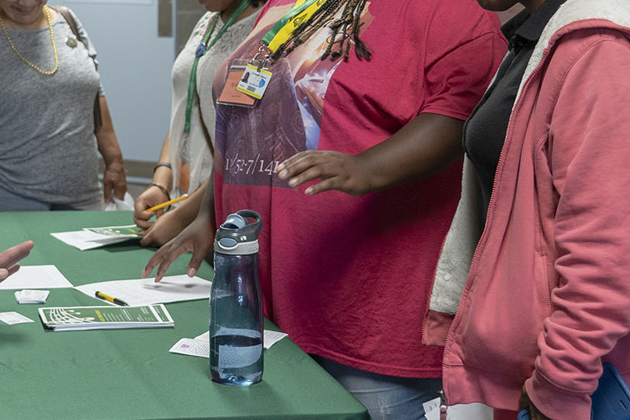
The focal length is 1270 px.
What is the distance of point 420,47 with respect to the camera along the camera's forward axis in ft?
6.76

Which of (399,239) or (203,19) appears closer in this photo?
(399,239)

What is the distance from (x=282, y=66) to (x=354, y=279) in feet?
1.24

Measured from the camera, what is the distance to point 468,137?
191 cm

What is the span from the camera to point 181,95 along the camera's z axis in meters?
3.28

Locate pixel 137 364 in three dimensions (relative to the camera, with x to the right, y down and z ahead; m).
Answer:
(-0.27, 0.23, 1.91)

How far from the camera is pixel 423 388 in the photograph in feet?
7.04

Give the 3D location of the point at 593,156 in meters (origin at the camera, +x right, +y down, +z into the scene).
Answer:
(0.34, -0.07, 1.60)

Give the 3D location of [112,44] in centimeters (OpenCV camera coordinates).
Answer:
(-122, -100, 758)

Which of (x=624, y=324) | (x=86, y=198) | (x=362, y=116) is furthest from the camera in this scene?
(x=86, y=198)

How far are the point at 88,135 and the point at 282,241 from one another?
4.76ft

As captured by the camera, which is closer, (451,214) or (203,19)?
(451,214)

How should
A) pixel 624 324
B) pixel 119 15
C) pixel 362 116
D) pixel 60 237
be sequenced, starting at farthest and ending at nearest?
pixel 119 15, pixel 60 237, pixel 362 116, pixel 624 324

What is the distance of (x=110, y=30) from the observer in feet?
24.9

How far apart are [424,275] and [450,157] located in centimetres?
21

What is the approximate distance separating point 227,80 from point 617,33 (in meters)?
0.79

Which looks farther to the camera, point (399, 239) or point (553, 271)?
point (399, 239)

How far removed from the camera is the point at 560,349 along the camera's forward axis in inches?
63.2

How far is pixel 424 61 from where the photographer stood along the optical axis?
6.77ft

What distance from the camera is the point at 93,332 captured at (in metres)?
2.10

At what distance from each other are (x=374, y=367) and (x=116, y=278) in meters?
0.65

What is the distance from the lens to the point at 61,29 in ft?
11.4

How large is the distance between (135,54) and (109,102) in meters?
0.34
